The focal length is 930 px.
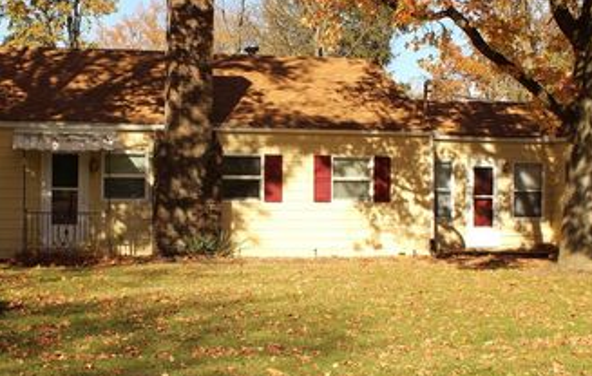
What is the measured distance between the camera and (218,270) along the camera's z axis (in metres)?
17.1

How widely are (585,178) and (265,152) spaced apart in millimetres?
6635

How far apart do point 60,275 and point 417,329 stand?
23.7 feet

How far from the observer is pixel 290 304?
12.8 metres

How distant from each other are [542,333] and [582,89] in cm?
791

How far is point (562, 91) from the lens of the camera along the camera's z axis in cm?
1909

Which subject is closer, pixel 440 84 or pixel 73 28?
pixel 73 28

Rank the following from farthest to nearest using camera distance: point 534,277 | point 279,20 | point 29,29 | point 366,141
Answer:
point 279,20, point 29,29, point 366,141, point 534,277

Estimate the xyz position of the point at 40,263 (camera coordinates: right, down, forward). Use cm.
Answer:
(-497, 147, 1771)

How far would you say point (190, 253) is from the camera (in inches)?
756

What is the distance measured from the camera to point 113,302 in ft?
41.7

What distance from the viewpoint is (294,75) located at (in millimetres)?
23107

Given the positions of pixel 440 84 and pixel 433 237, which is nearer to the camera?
pixel 433 237

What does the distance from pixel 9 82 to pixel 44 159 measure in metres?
2.60

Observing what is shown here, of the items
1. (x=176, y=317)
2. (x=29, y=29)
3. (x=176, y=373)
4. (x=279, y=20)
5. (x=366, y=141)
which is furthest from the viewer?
(x=279, y=20)

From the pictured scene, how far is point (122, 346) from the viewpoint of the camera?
32.3 feet

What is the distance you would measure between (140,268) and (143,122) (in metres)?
3.84

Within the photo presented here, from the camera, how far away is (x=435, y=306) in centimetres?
1288

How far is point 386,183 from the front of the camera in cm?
2108

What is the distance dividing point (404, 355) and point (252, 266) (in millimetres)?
8446

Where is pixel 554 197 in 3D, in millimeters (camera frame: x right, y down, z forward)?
(6312, 237, 23430)

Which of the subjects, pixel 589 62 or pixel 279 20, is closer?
pixel 589 62

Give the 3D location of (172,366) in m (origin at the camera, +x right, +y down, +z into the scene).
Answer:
(-1.21, 1.75, 9.05)
